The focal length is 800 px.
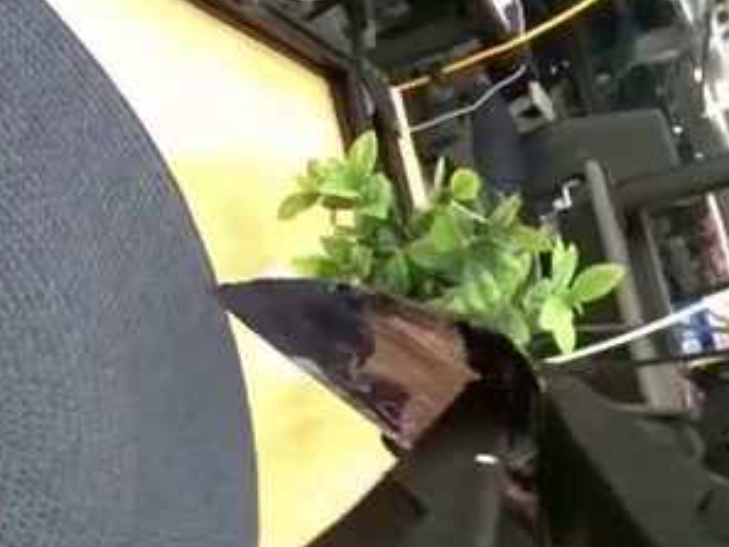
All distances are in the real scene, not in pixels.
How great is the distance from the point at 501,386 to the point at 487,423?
0.02 m

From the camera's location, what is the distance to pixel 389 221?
0.38m

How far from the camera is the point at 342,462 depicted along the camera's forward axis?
0.47 meters

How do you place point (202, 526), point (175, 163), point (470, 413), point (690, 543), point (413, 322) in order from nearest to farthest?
point (690, 543) → point (470, 413) → point (413, 322) → point (202, 526) → point (175, 163)

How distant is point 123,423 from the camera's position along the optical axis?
314 mm

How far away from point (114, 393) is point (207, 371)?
0.06 metres

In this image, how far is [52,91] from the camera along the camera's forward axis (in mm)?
325

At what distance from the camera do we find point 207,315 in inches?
14.96

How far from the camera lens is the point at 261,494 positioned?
0.39m

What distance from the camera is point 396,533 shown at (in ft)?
0.20

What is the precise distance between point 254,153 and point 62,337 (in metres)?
0.20

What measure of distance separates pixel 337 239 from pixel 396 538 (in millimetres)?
315

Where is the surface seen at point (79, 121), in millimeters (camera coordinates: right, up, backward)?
(-116, 62, -334)

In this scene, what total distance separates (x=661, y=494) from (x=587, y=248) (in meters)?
0.91

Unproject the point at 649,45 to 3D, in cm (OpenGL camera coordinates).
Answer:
(113.1, 90.7, -307.7)

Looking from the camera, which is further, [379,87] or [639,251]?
[639,251]

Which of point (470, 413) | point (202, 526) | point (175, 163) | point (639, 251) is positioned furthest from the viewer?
point (639, 251)

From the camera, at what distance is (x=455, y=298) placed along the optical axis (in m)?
0.36

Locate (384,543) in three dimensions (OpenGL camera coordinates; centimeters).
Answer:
(0.2, -2.1, -6.1)

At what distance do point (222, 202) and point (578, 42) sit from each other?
10.003 ft

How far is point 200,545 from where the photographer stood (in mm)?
336

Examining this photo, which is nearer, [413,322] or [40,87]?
[413,322]

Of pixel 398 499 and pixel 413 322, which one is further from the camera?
pixel 413 322
